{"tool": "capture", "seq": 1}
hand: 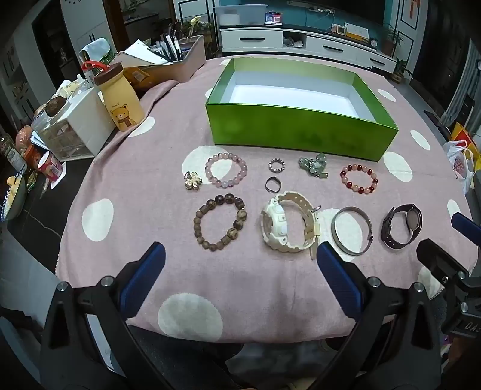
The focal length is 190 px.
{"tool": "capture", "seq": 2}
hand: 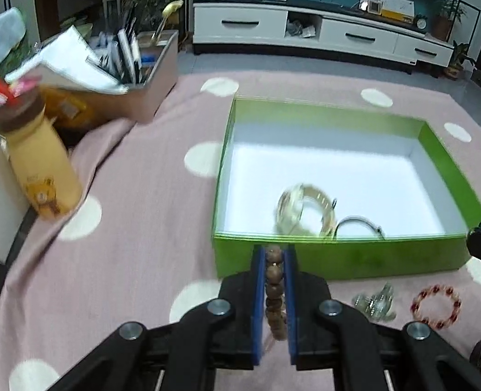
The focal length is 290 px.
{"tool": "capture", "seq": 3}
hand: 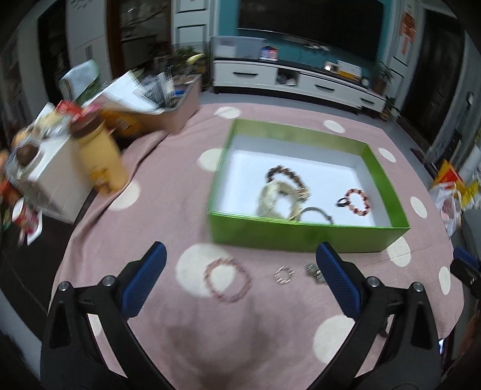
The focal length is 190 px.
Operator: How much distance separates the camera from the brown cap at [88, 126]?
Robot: 18.4 centimeters
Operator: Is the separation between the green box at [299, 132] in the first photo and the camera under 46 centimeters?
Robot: yes
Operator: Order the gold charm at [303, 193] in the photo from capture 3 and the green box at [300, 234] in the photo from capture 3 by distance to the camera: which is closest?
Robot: the green box
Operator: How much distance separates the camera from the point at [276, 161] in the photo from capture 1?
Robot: 25.2 centimeters
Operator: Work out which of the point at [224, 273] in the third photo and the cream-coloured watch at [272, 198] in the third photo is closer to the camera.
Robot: the point at [224, 273] in the third photo
